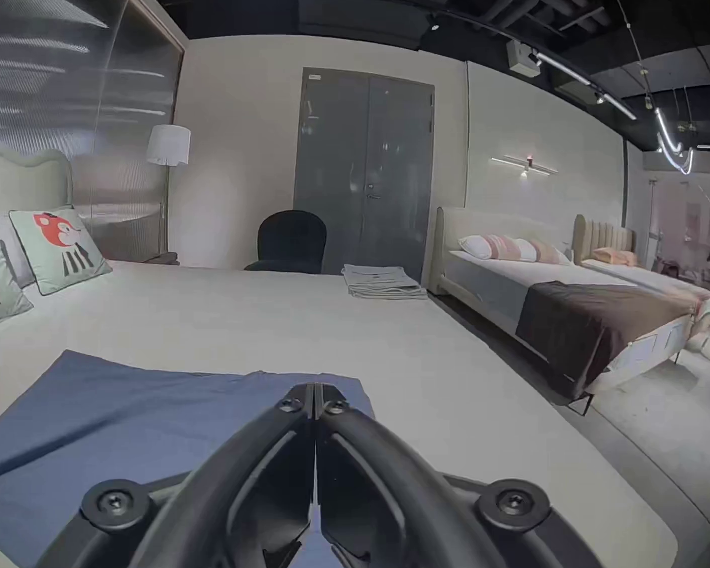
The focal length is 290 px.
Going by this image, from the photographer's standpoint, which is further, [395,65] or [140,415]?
[395,65]

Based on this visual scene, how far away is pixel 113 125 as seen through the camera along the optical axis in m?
1.350

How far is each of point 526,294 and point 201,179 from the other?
2.935 m

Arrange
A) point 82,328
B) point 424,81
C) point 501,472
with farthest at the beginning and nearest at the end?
1. point 424,81
2. point 82,328
3. point 501,472

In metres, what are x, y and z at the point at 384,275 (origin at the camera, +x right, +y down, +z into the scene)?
(0.129, -0.034, 1.244)

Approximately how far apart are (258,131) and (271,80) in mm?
583

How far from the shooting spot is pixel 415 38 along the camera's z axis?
221.4 centimetres

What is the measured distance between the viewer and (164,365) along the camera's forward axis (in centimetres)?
47.1

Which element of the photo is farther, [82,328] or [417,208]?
[417,208]

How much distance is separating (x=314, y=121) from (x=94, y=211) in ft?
7.009

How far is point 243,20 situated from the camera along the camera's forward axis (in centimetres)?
201.9

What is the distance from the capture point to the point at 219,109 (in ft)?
7.470

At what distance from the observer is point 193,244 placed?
2.543m

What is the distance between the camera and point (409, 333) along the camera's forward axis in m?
0.787

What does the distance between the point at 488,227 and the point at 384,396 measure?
2848mm

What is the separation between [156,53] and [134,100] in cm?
61.6

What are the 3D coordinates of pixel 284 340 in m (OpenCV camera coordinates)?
(-0.167, 0.139, 0.667)

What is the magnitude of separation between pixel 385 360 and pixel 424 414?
186 millimetres

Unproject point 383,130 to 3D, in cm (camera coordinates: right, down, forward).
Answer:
(32.3, -156.2, 264.3)

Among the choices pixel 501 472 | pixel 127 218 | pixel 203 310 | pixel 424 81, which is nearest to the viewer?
pixel 501 472

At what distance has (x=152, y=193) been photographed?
2.113m

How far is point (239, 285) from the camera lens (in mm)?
1049
